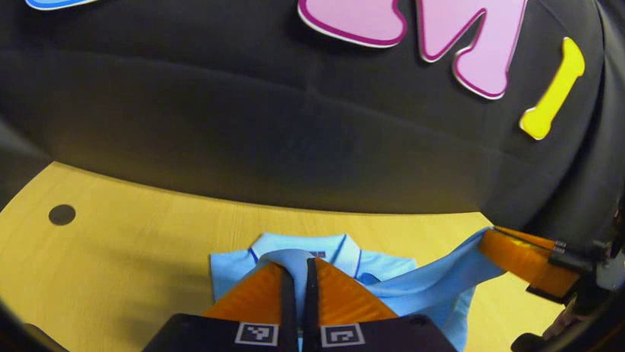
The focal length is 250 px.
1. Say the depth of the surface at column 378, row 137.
Looks like 31.3 cm.
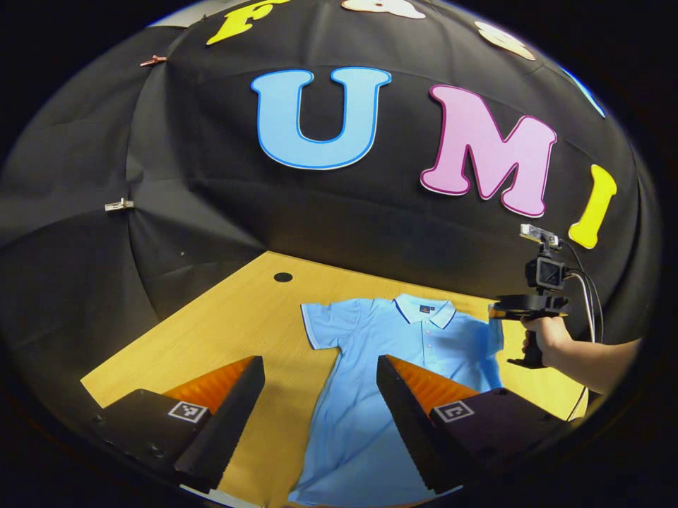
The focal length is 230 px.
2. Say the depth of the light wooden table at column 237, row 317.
Looks like 44.2 cm.
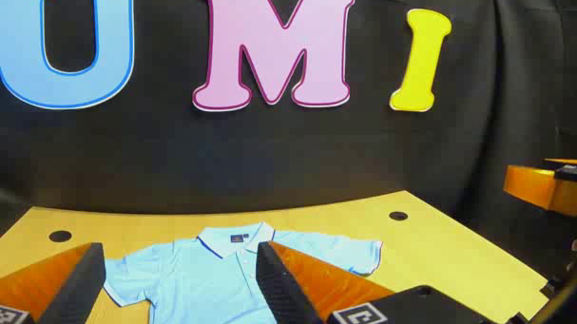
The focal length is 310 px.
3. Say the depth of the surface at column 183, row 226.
Looks like 69.4 cm.
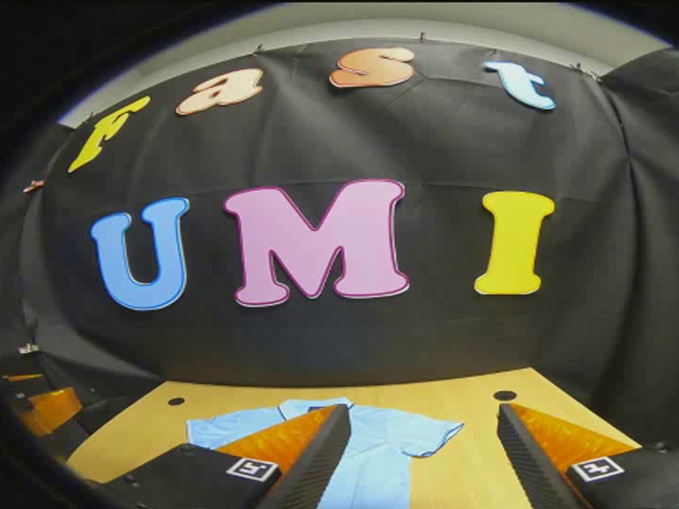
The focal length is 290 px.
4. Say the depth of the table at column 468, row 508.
Looks like 19.1 cm.
